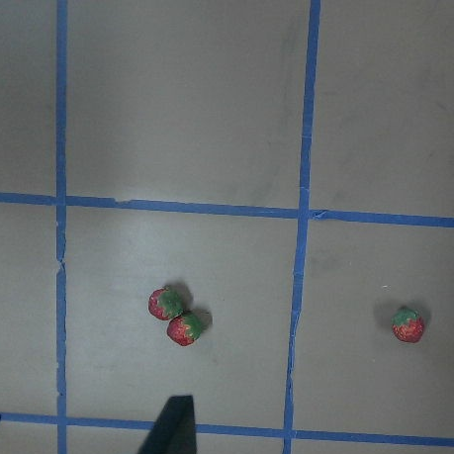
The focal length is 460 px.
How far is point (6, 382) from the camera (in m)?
0.485
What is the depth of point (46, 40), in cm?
43.8
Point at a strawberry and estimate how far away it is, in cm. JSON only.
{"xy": [164, 302], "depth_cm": 44.8}
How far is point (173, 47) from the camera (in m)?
0.440
